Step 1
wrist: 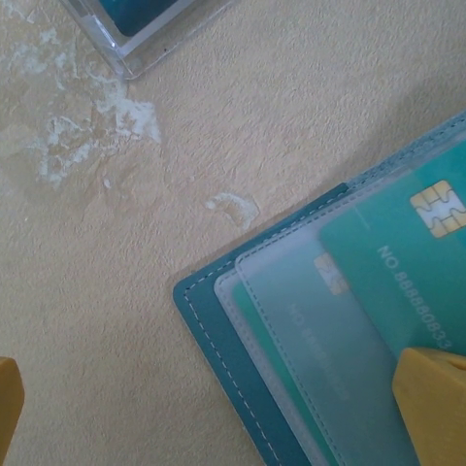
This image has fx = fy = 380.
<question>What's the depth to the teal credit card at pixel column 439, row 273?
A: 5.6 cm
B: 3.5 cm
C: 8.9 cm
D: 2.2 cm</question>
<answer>C</answer>
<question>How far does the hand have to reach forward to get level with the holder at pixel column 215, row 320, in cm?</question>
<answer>1.5 cm.</answer>
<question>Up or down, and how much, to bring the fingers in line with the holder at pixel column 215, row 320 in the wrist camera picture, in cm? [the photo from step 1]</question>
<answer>Up: 0.3 cm.</answer>
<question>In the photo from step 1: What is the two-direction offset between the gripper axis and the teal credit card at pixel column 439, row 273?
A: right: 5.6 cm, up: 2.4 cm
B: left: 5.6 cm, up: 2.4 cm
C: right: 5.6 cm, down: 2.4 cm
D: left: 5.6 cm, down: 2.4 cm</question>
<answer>A</answer>
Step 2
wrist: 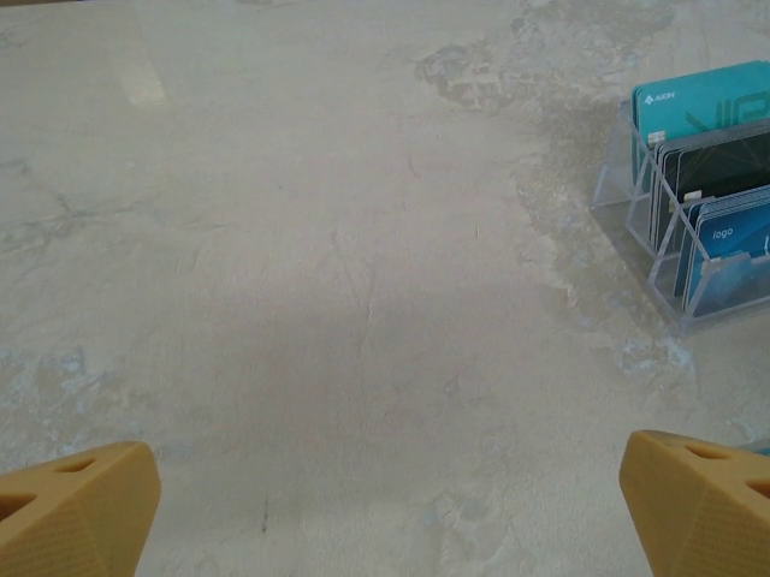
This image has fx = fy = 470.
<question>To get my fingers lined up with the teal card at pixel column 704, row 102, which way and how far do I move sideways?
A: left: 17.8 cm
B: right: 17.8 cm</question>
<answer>B</answer>
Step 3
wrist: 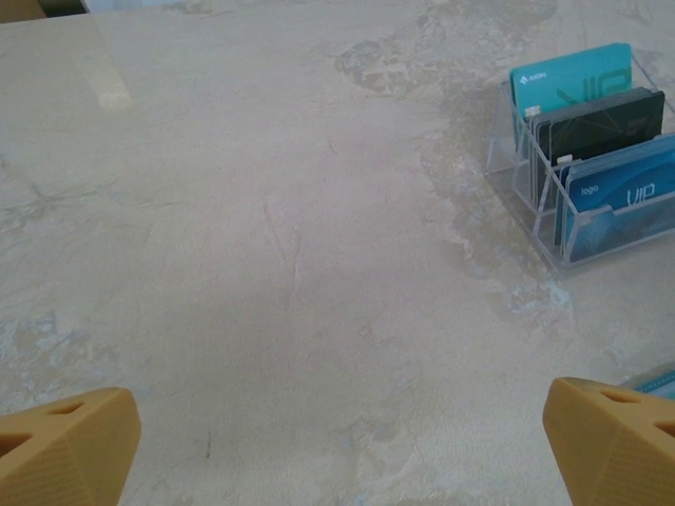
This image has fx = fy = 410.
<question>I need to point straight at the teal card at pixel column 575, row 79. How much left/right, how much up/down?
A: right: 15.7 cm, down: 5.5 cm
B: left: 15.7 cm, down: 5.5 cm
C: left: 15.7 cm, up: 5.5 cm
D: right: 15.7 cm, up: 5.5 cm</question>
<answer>D</answer>
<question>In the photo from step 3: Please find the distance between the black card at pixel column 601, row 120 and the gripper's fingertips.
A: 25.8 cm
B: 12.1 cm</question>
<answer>A</answer>
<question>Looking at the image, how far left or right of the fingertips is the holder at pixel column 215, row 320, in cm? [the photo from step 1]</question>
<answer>Right: 0.3 cm.</answer>
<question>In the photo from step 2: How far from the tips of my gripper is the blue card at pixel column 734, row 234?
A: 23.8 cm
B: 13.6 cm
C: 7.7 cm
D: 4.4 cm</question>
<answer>A</answer>
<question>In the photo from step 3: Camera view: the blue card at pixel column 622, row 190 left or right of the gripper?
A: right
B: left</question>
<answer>A</answer>
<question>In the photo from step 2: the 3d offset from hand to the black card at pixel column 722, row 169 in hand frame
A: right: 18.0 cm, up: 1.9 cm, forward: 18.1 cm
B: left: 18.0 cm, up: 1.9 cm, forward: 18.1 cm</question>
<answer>A</answer>
